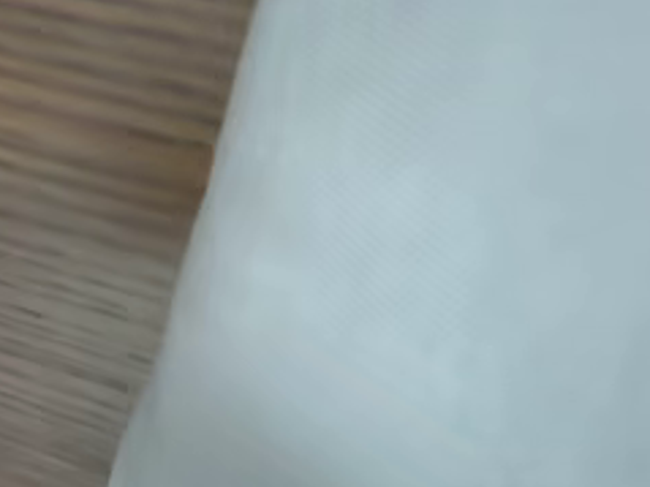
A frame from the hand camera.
**Question:** what depth is point [431, 137] at
**Answer:** 8.7 centimeters

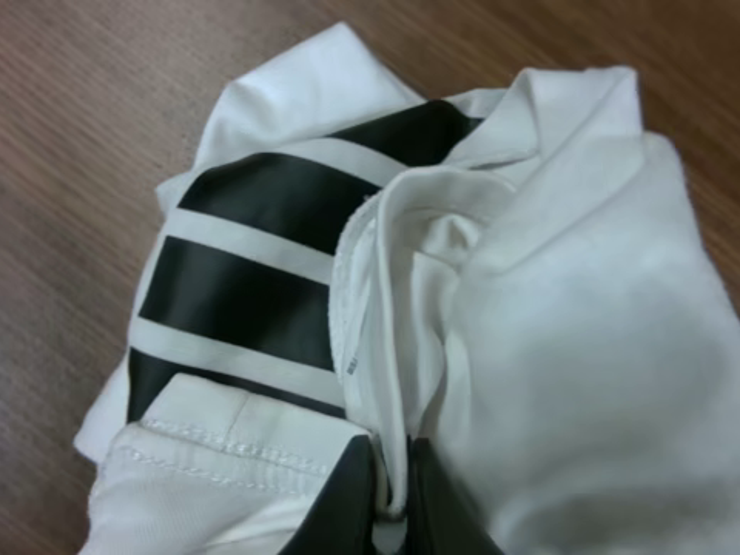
**Question:** what depth is point [179, 420] at
**Answer:** 11.8 centimeters

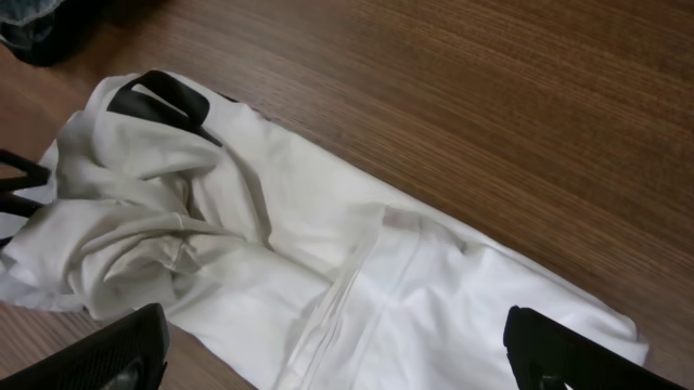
**Question:** what depth is point [339, 222] at
**Answer:** 25.4 centimeters

